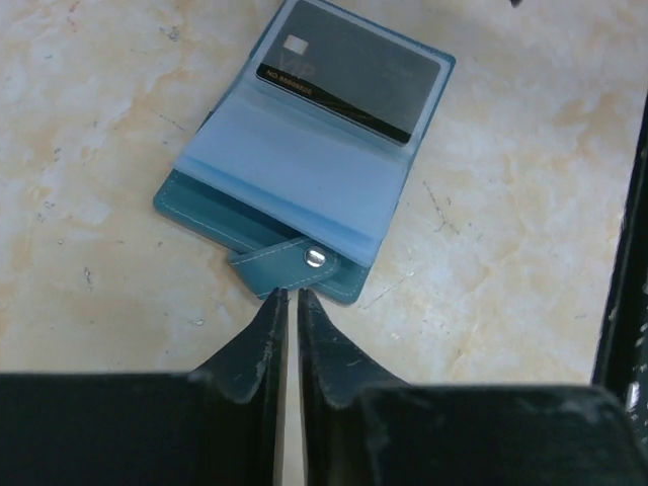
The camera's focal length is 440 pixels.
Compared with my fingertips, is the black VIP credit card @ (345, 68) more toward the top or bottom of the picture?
Top
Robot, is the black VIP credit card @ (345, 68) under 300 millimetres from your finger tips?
Yes
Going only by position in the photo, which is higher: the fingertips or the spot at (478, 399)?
The fingertips
